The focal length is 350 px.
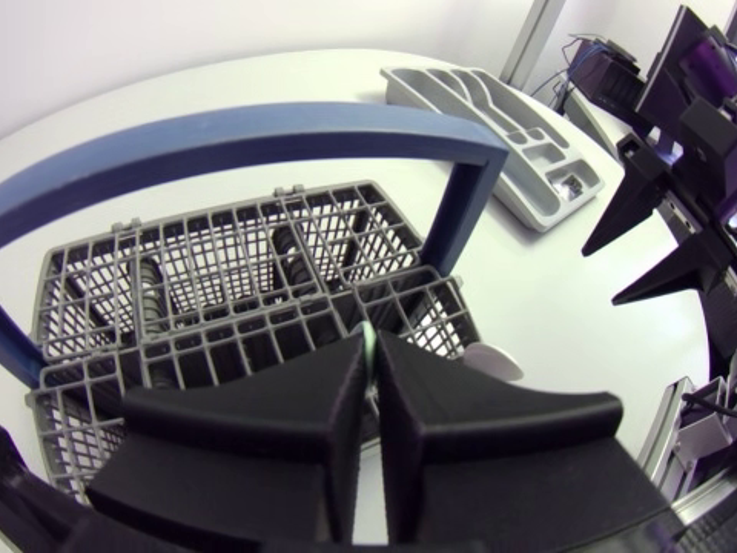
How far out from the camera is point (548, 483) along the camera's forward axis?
0.03m

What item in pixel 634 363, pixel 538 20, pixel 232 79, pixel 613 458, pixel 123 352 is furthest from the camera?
pixel 538 20

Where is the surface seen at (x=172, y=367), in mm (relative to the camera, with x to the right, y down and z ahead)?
(-84, 41, 130)

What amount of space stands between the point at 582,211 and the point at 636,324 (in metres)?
0.21

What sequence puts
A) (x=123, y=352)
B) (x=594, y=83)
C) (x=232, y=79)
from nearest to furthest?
(x=123, y=352) → (x=232, y=79) → (x=594, y=83)

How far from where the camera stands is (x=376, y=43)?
2.402ft

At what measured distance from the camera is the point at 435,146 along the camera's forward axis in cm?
9.6

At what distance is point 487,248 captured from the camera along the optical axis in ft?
1.26

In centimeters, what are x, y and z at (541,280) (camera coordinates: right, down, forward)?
(20.4, 0.7, 37.7)

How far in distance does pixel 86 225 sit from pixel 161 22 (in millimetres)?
406

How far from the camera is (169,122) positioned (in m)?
0.07

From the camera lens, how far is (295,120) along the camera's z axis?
2.96 inches

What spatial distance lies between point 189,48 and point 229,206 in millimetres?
548

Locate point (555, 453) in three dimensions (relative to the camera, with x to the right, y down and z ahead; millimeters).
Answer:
(25, 25, 39)

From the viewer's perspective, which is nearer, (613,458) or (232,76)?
(613,458)

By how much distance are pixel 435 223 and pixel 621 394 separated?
1.095 ft

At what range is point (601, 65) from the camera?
87.0 cm

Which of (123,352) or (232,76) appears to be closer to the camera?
(123,352)

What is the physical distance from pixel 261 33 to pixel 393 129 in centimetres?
67.6

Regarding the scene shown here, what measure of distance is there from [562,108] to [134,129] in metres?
1.52

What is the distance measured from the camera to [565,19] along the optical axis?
1.02 metres

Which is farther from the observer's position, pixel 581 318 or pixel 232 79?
pixel 232 79

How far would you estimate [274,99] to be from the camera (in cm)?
47.5
